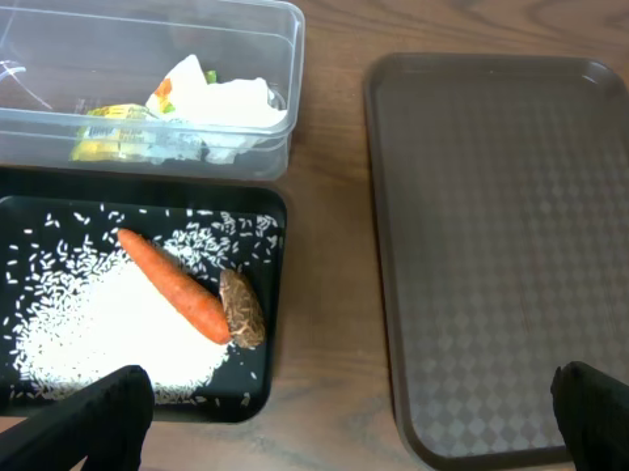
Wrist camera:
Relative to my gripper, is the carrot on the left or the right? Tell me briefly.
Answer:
From what I can see, left.
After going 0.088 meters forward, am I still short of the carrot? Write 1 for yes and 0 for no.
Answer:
1
